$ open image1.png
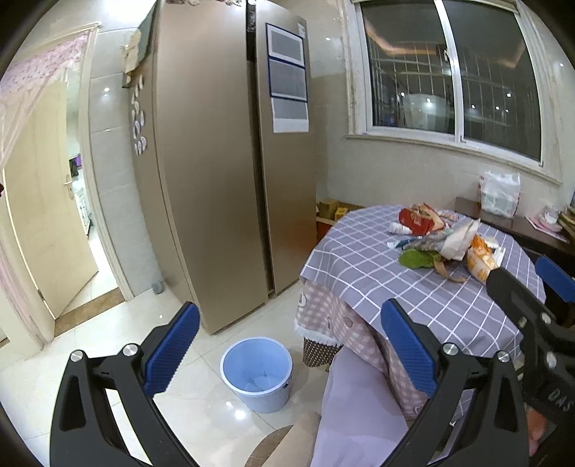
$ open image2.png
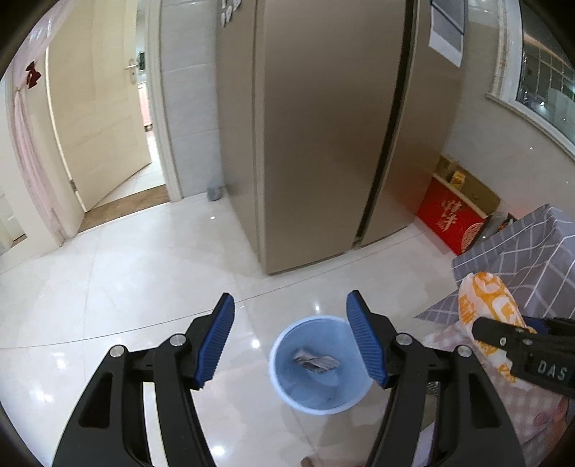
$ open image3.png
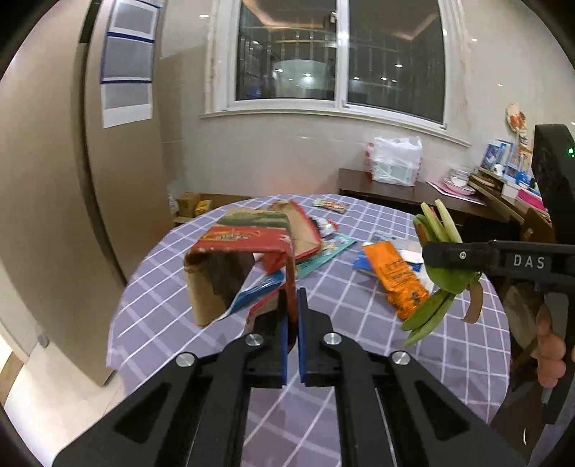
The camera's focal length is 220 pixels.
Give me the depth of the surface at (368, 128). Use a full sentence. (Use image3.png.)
Relative to the camera, the surface at (368, 128) sits at a depth of 101.4 cm.
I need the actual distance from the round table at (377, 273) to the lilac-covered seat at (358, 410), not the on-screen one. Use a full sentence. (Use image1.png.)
The distance from the round table at (377, 273) to the lilac-covered seat at (358, 410) is 24.2 cm.
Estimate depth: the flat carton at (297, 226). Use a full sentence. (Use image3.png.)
Looking through the camera, the flat carton at (297, 226) is about 27.7 cm away.
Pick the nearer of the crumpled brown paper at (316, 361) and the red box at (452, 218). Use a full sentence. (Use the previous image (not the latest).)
Of the two, the crumpled brown paper at (316, 361) and the red box at (452, 218), the one nearest the camera is the crumpled brown paper.
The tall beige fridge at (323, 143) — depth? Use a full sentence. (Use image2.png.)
The scene depth at the tall beige fridge at (323, 143) is 55.6 cm.
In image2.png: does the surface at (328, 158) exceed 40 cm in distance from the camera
yes
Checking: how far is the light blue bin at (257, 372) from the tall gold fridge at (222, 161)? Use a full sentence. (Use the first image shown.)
From the light blue bin at (257, 372) to the tall gold fridge at (222, 161) it is 88.7 cm.
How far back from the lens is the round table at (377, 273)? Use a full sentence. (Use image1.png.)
The photo places the round table at (377, 273) at a depth of 33.7 cm.
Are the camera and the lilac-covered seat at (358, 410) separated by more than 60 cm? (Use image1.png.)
no
